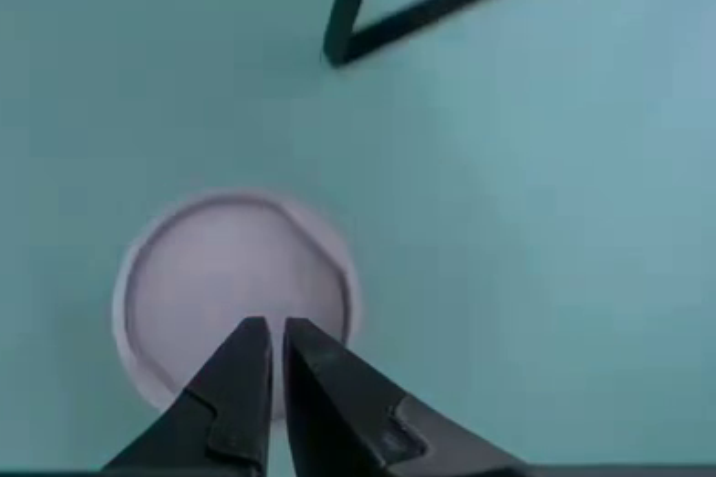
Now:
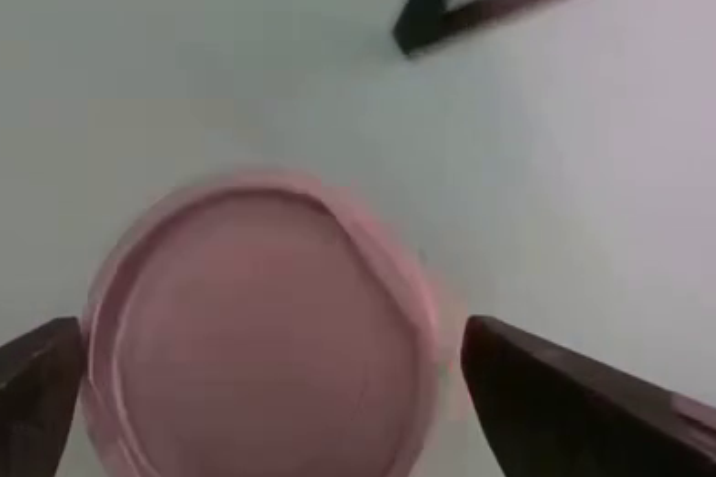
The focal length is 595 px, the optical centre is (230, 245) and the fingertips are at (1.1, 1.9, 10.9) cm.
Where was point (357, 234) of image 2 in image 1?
[299, 221]
